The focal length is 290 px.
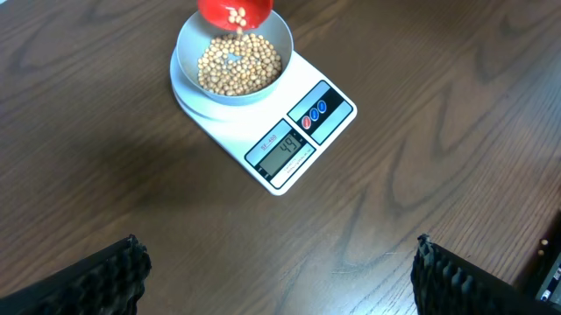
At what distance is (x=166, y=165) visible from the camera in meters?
0.340

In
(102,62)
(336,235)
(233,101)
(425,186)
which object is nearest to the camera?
(233,101)

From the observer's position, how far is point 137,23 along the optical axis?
394 mm

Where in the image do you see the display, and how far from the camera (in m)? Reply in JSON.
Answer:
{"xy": [287, 150], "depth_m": 0.335}

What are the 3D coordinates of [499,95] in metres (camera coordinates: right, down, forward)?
(0.303, -0.087, 0.394)

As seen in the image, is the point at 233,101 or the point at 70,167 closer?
the point at 233,101

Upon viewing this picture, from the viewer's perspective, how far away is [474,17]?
17.00 inches

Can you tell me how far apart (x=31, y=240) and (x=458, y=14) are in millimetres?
640

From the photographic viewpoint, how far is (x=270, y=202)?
13.18 inches

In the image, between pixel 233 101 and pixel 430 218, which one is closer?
pixel 233 101

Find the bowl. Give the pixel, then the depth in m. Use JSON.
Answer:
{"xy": [189, 39], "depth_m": 0.309}

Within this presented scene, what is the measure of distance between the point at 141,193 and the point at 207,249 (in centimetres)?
10.1

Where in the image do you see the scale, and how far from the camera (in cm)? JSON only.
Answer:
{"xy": [250, 131], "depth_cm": 33.4}

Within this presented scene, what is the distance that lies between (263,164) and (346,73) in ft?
0.580

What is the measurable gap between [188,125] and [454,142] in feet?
1.126

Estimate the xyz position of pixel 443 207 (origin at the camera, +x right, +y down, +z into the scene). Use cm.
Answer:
(19.7, 6.1, 34.5)

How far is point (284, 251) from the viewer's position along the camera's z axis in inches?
12.62

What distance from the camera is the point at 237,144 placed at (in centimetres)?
32.8

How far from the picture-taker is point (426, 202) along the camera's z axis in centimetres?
34.5

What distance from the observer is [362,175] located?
0.350 m
